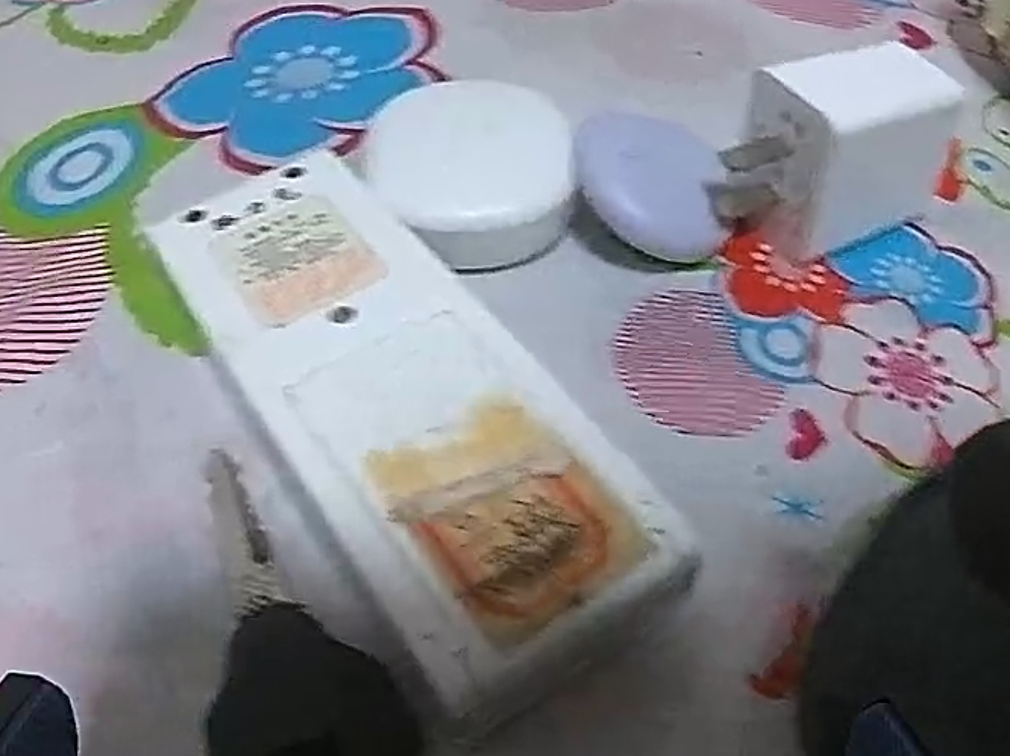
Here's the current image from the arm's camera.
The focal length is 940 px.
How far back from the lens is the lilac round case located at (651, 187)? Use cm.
about 18 cm

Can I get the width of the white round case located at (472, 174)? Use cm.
about 4 cm

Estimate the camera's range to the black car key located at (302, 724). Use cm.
about 13 cm

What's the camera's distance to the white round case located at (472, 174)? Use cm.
about 19 cm

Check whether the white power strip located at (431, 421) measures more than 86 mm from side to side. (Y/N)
N

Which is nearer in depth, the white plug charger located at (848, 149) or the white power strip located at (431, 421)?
the white power strip

